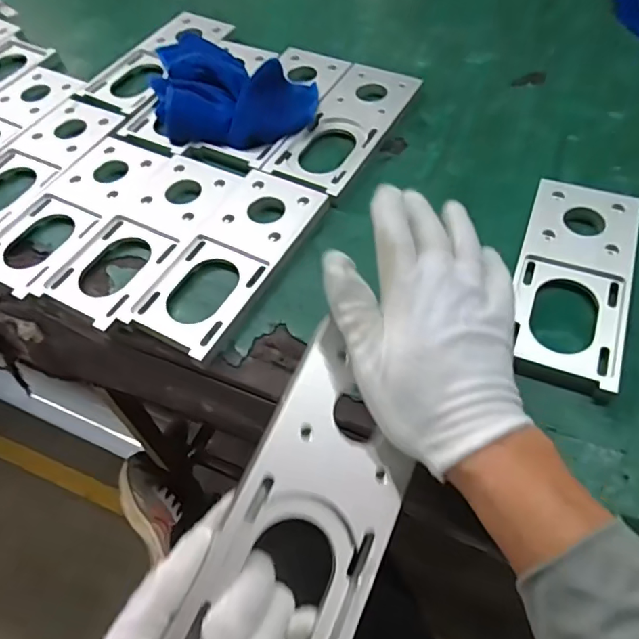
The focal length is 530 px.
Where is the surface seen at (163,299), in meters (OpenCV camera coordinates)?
(-0.129, -0.017, 0.440)

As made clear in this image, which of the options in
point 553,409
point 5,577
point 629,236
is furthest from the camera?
point 5,577

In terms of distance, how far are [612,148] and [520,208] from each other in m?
0.13

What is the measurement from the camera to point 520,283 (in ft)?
1.39

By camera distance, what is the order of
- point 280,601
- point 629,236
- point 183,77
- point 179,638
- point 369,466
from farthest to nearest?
point 183,77 → point 629,236 → point 369,466 → point 280,601 → point 179,638

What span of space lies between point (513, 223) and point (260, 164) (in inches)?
9.43

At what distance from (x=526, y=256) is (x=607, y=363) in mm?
105

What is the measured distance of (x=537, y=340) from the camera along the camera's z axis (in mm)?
399

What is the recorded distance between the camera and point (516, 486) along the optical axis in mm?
258

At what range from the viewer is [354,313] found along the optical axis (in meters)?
0.29

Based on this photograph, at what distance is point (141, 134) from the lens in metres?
0.55

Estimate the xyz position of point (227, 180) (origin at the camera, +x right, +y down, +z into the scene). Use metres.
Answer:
(-0.087, -0.132, 0.501)

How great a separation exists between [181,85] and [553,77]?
386mm

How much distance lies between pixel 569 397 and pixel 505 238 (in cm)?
14.3

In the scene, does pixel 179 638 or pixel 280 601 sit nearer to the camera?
pixel 179 638

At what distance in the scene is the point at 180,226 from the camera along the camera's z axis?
1.553 ft

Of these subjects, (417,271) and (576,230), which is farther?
(576,230)

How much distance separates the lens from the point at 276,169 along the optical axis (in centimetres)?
50.7

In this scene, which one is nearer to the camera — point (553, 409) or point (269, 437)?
point (269, 437)

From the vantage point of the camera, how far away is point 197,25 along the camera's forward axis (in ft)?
2.10

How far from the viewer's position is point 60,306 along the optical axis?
1.459 ft

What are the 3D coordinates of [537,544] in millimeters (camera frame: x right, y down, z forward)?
(103, 106, 250)

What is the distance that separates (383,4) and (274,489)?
2.117ft
